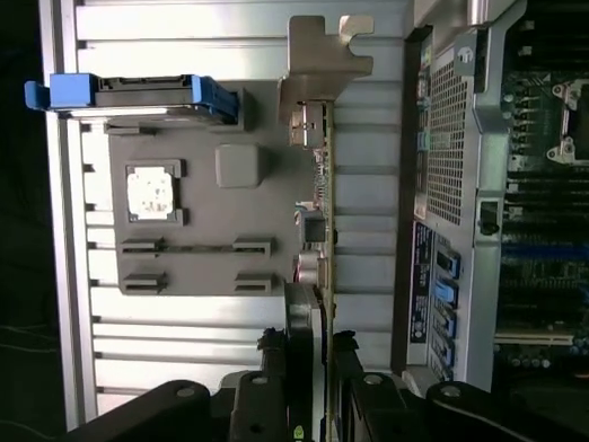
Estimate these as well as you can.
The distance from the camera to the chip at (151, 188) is 42.0 cm.
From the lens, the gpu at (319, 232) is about 15.5 cm away.
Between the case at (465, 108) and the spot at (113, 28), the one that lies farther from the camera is the spot at (113, 28).
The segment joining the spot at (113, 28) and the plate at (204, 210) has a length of 19.7 cm.
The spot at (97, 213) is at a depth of 44.9 cm.
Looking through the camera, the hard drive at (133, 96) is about 27.5 cm away.
